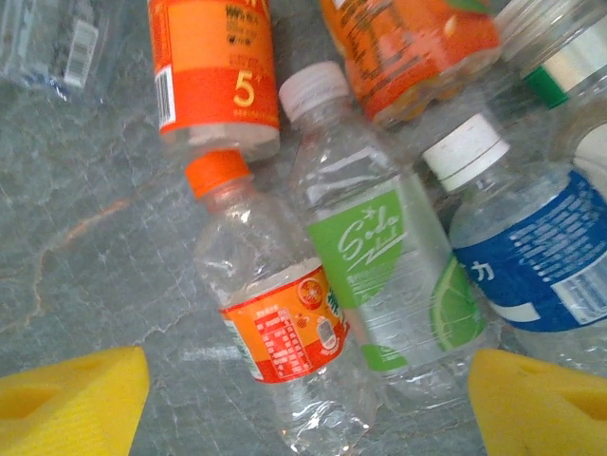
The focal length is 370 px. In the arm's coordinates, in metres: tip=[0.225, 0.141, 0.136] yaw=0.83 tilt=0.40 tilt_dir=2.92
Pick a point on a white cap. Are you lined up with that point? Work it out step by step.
White cap: pixel (475, 146)
Going straight down, the gripper lands at: (341, 288)
Gap right in the picture: about 0.054 m
Gap up in the picture: about 0.061 m
Picture right, in the arm's axes = (cos(yaw), sin(yaw)) = (cos(0.83), sin(0.83)) = (0.675, 0.738)
Picture up, in the arm's axes = (-sin(yaw), cos(yaw)) = (-0.738, 0.675)
Move = gap right * picture right + gap up * picture up = 0.054 * (0.675, 0.738) + 0.061 * (-0.738, 0.675) = (-0.009, 0.081) m
New position = tip + move = (0.225, 0.141) + (-0.009, 0.081) = (0.216, 0.222) m
Distance to move = sqrt((-0.009)^2 + 0.081^2) = 0.081 m
Lined up (within 0.02 m)? 0.081 >= 0.02, so no
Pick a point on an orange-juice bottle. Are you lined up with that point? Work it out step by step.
Orange-juice bottle: pixel (412, 51)
Going straight down, the gripper lands at: (341, 288)
Gap right in the picture: about 0.027 m
Gap up in the picture: about 0.095 m
Picture right, in the arm's axes = (cos(yaw), sin(yaw)) = (cos(0.83), sin(0.83)) = (0.675, 0.738)
Picture up, in the arm's axes = (-sin(yaw), cos(yaw)) = (-0.738, 0.675)
Move = gap right * picture right + gap up * picture up = 0.027 * (0.675, 0.738) + 0.095 * (-0.738, 0.675) = (-0.052, 0.084) m
New position = tip + move = (0.225, 0.141) + (-0.052, 0.084) = (0.173, 0.225) m
Distance to move = sqrt((-0.052)^2 + 0.084^2) = 0.099 m
Lined up (within 0.02 m)? 0.099 >= 0.02, so no
